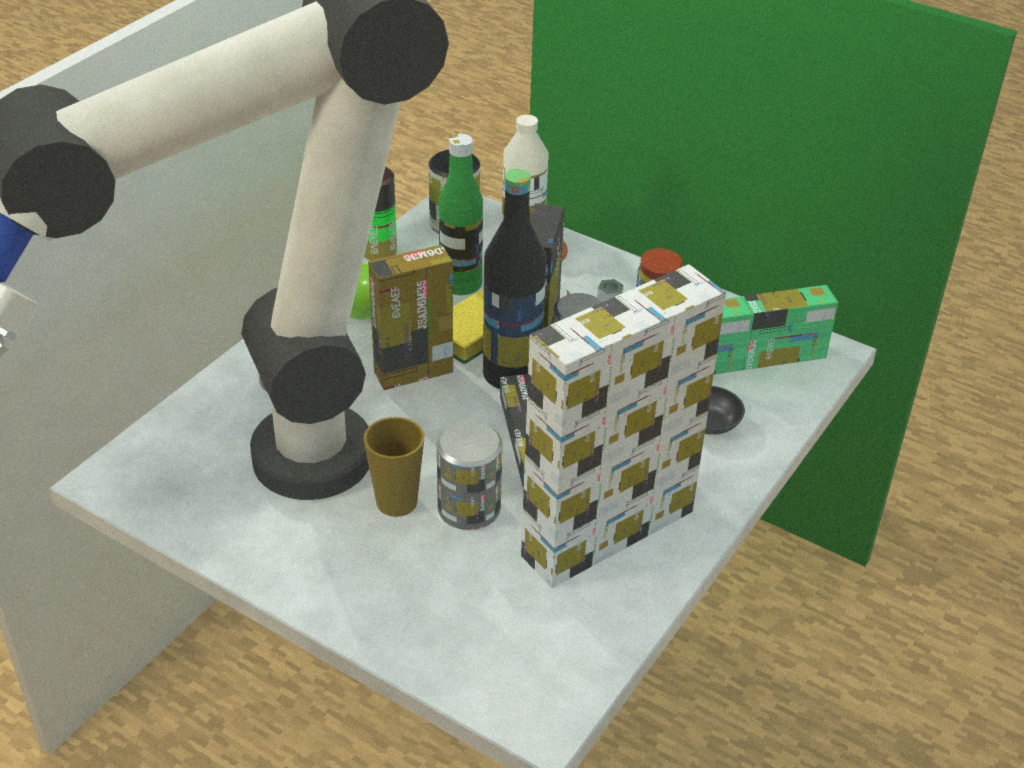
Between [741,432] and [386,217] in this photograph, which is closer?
[741,432]

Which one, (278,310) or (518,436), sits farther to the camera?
(518,436)

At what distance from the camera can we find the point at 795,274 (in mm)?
2239

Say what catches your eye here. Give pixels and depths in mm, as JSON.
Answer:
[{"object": "box", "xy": [775, 328], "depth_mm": 1832}, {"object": "bottle", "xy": [462, 218], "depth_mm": 1892}]

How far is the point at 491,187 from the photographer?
3.39 m

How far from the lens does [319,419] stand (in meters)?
1.60

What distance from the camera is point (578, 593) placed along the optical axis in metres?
1.57

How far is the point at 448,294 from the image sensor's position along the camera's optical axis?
1.76 meters

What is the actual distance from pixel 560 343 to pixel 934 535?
1412 millimetres

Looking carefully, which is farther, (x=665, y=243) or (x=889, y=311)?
(x=665, y=243)

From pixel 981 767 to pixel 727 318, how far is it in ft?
2.97

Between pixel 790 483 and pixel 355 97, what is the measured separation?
1355 millimetres

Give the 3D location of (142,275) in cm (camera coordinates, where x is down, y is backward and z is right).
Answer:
(-14.7, -193.3, -50.2)

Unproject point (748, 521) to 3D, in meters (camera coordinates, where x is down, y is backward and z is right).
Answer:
(0.161, -1.664, 0.276)

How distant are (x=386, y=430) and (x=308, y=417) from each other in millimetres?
94

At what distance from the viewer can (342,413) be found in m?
1.66

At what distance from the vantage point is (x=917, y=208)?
6.730 feet

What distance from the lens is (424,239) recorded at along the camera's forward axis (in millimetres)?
2075
